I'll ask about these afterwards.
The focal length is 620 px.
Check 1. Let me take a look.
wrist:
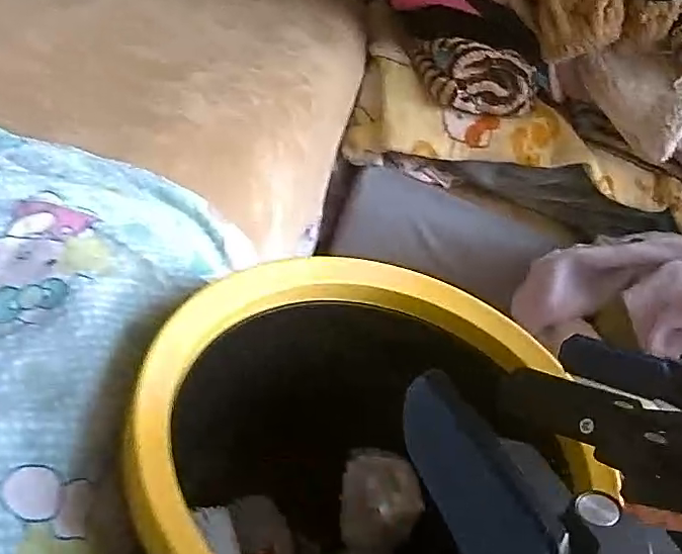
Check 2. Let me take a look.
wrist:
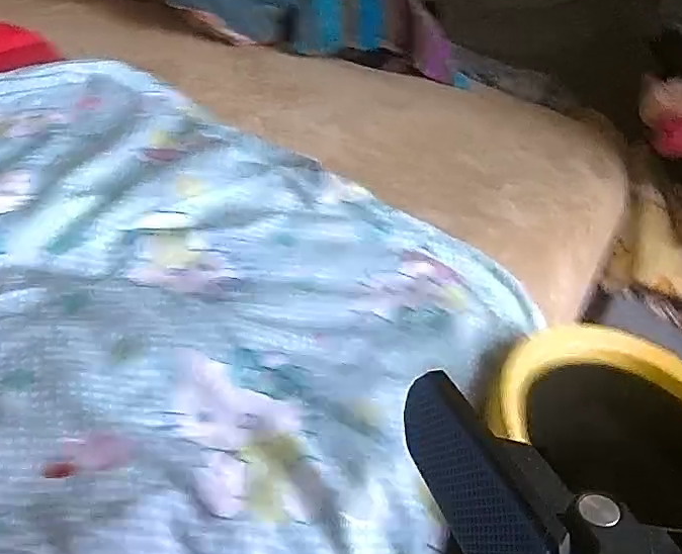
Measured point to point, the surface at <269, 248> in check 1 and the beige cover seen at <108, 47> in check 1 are 337 mm apart.
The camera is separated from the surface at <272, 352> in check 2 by 367 mm.
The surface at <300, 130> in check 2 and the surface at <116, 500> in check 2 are 622 mm apart.
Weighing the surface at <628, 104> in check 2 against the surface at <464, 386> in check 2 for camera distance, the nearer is the surface at <464, 386> in check 2.
